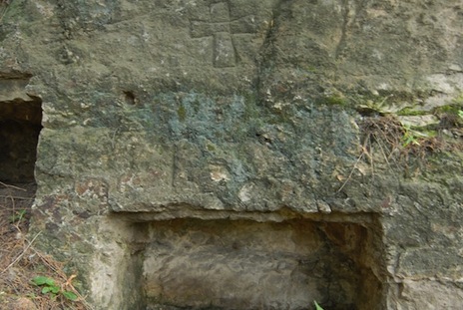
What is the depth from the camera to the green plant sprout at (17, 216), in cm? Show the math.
Edge pixels: (10, 222), (26, 209)
Real span parallel to the image plane ≈ 10.5 cm
Apparent span = √((26 − 10)² + (222 − 209)²) = 21 px
Focal length ≈ 450 px
Depth = focal length × real span ÷ apparent span = 450 × 10.5 ÷ 21 = 225.0 cm
